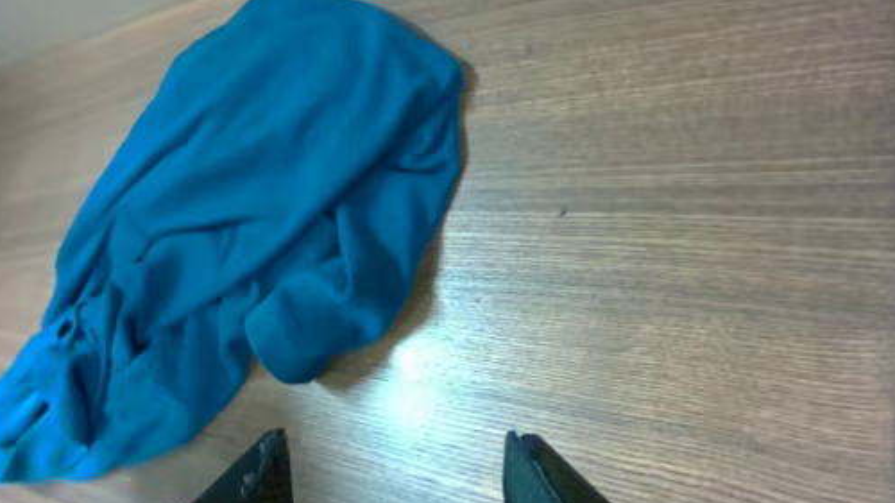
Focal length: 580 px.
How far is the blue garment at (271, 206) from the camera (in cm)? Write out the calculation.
Physical span: about 36.1 cm
Edges: (116, 466), (386, 14)
Span in the image = sqrt((386 - 116)^2 + (466 - 14)^2) = 527 px
Depth = focal length * physical span / span in the image = 580 * 36.1 / 527 = 39.7 cm
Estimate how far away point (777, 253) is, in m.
0.244
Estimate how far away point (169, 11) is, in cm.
58.2
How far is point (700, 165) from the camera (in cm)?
27.0
